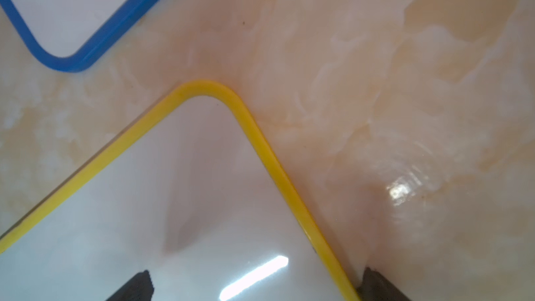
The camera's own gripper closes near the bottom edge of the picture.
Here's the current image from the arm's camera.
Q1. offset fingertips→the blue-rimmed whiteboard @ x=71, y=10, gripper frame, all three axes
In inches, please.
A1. Left 3.2 inches; up 3.9 inches; forward 2.0 inches

